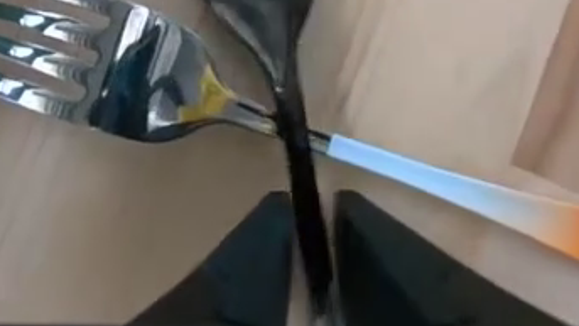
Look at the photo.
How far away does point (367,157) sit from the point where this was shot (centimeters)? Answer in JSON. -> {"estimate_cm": 9.7}
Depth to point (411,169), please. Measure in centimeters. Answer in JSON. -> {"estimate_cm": 9.9}
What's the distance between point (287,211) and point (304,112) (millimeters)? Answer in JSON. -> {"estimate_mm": 17}
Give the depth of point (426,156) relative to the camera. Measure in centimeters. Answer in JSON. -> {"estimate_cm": 10.2}
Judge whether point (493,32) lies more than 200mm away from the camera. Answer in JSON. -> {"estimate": false}
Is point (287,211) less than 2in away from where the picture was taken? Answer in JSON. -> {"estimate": false}
